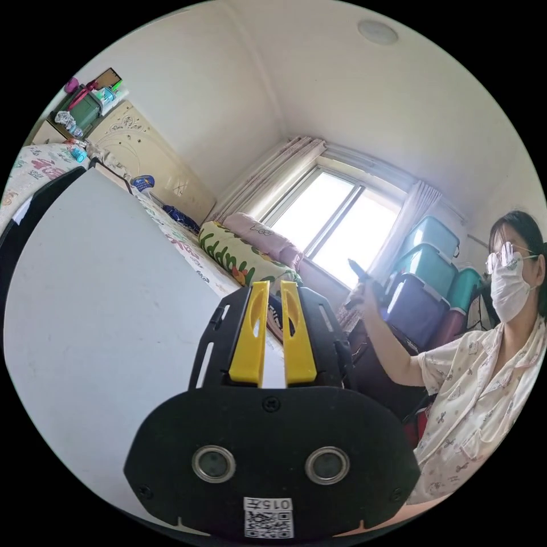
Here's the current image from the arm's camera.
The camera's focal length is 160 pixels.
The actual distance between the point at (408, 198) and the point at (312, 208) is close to 5.7 feet.
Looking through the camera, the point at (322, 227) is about 8.6 feet away.
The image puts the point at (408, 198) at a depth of 6.0 feet.
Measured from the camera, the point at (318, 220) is 8.8 feet away.
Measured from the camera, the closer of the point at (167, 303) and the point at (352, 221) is the point at (167, 303).
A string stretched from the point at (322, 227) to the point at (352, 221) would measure 1.8 feet.
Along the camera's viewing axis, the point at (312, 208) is 9.2 feet out.
